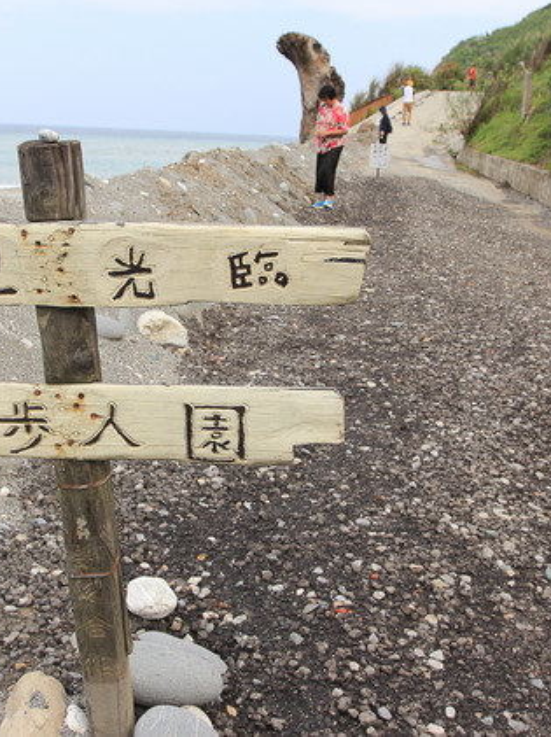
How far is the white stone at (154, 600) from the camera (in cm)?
310.9
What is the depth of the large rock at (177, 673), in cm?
262.9
